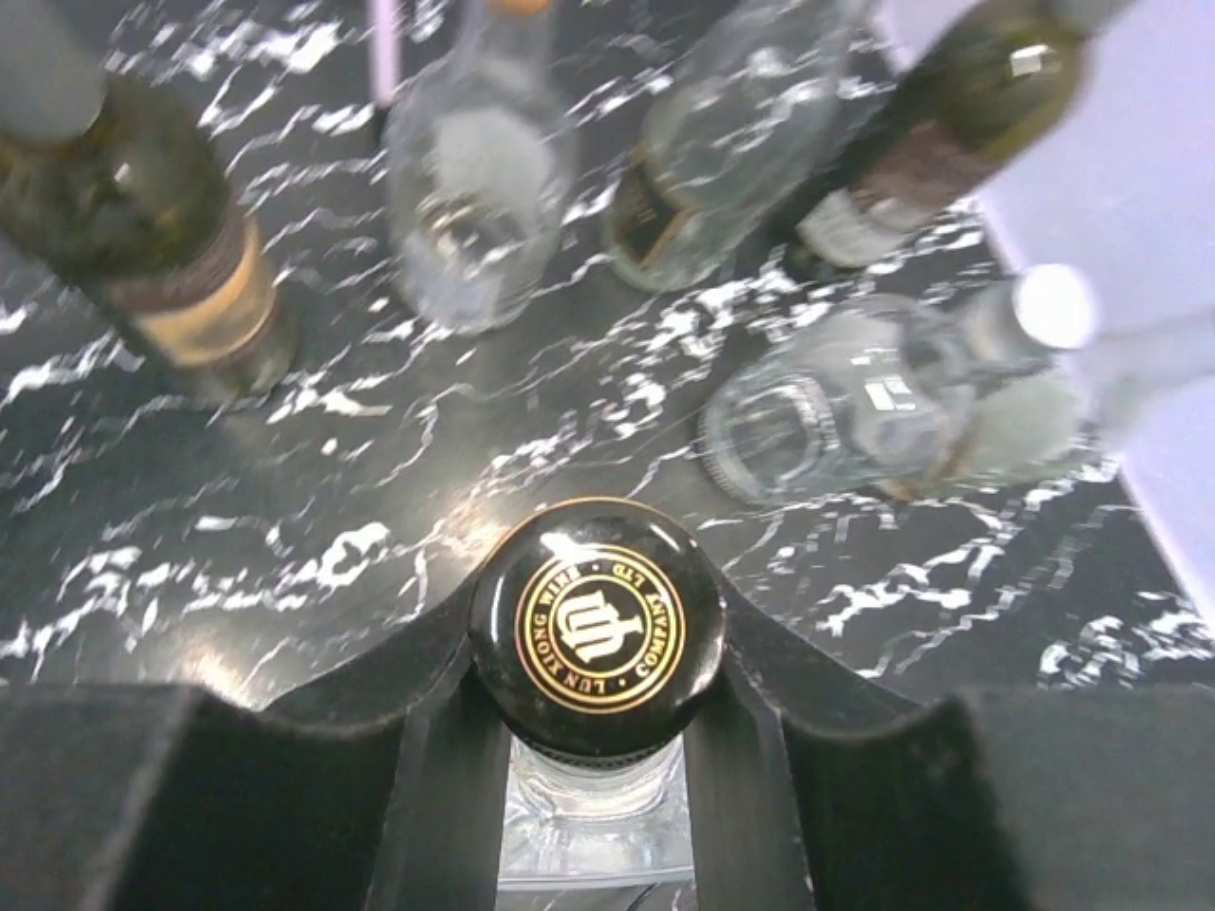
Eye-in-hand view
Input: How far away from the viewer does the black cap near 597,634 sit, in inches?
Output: 3.6
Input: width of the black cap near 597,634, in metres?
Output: 0.032
